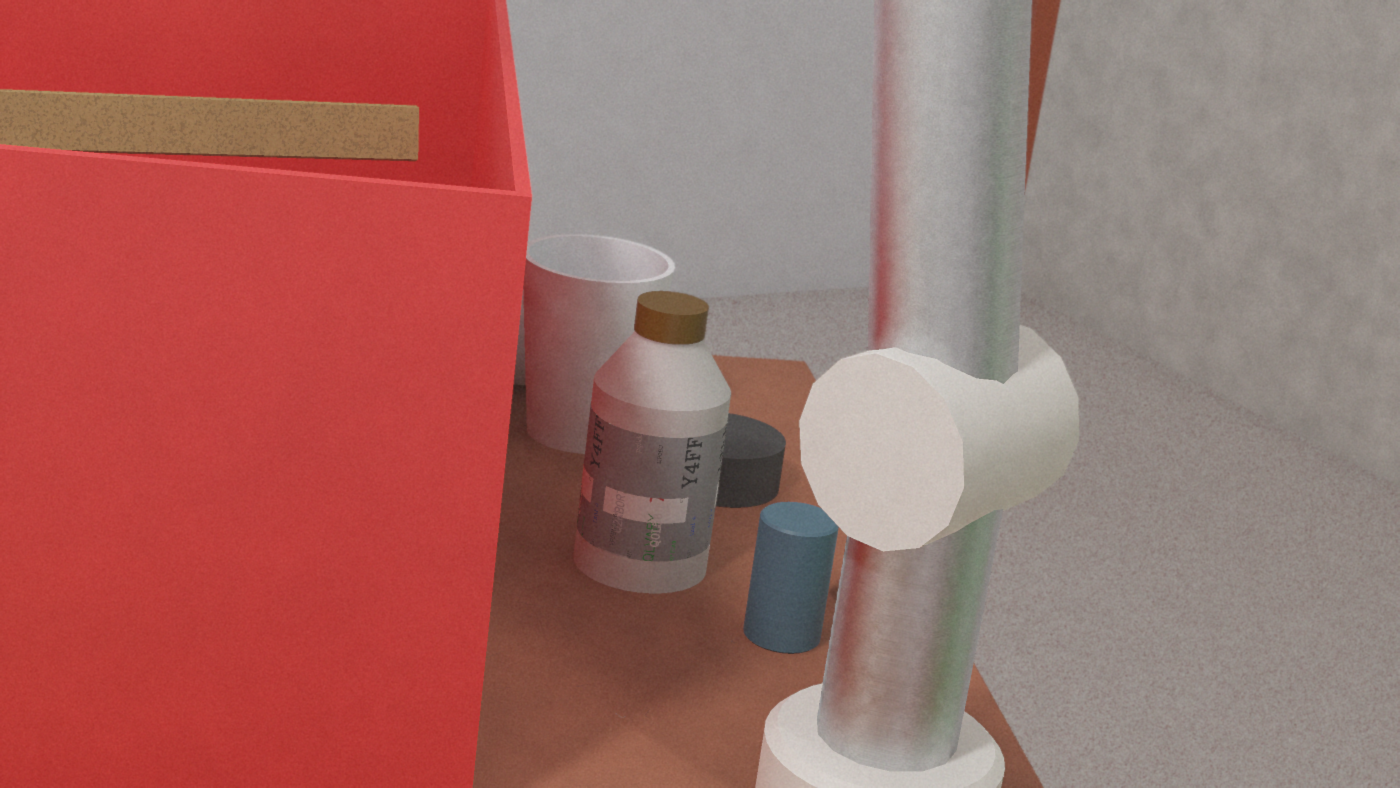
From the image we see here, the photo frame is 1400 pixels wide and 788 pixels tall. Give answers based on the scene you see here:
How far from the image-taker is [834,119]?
3.99 metres

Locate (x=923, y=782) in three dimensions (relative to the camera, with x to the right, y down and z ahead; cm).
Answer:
(7.5, 13.0, 70.5)

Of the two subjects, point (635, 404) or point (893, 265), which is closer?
point (893, 265)

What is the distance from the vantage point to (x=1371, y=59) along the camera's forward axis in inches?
137.32

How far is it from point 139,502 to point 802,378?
0.56m

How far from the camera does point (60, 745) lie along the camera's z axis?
683 millimetres

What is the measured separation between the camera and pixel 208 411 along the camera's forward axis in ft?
2.12

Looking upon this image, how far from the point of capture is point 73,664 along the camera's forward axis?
2.207ft

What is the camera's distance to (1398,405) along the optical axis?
11.483 ft

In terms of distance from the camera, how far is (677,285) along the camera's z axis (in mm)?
3943

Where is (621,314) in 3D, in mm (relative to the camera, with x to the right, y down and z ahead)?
(-37, -37, 991)

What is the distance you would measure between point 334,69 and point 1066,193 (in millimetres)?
3274

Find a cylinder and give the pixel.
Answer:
[790,577]

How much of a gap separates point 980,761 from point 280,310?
28.3 centimetres

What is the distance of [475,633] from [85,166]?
192 mm

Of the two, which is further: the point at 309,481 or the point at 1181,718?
the point at 1181,718

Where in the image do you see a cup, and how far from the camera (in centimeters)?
(579, 324), 99.1 centimeters

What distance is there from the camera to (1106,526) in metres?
3.19
